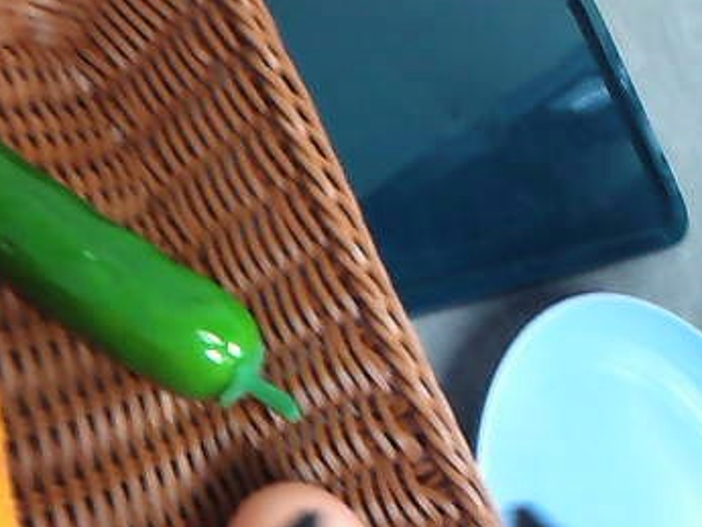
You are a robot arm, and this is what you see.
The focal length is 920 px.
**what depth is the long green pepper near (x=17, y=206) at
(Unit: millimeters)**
255 mm

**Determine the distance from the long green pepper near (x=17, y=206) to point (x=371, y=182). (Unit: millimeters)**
155 mm

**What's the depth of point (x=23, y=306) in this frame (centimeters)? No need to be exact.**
27 cm

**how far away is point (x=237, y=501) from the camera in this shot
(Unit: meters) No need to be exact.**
0.28 m

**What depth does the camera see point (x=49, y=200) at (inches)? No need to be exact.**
10 in

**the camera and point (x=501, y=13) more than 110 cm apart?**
no

